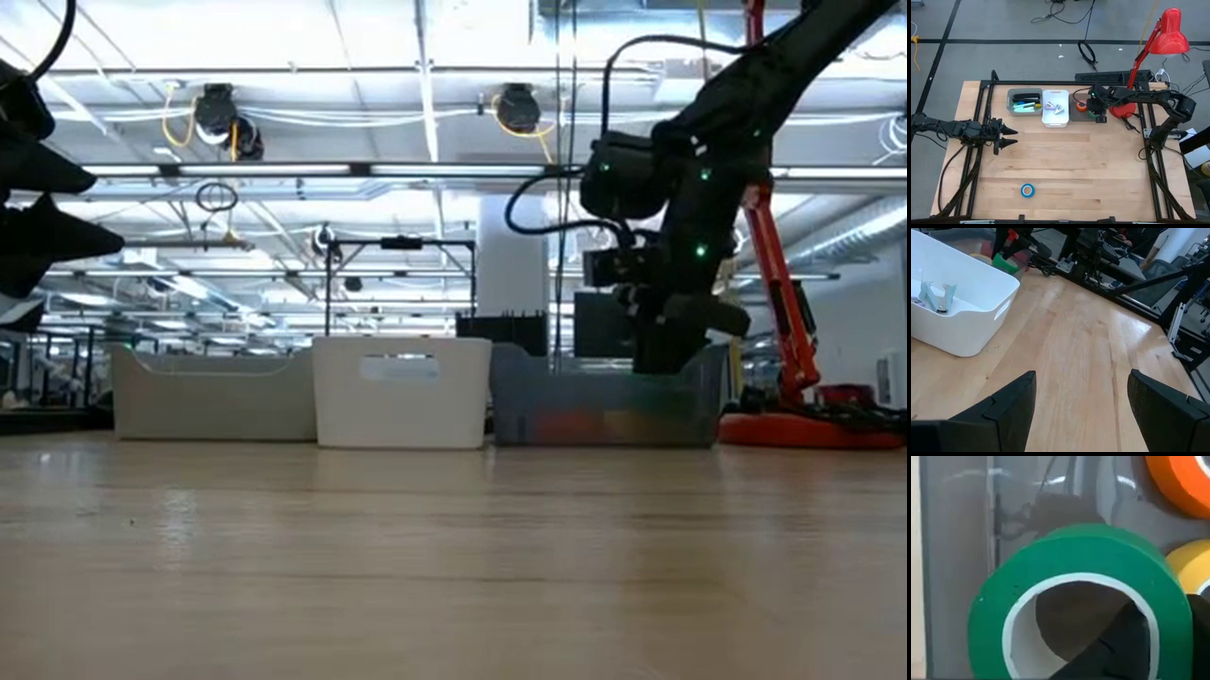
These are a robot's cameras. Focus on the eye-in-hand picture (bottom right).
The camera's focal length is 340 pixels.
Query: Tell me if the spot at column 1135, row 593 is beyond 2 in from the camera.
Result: Yes.
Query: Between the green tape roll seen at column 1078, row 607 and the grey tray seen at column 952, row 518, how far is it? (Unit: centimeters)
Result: 6.0 cm.
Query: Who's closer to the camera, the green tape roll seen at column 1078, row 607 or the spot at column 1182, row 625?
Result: The spot at column 1182, row 625.
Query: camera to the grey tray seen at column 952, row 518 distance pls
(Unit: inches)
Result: 5.5 in.
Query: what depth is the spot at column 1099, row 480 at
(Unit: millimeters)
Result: 139 mm.
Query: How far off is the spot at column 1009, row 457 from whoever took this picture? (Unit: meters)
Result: 0.137 m.
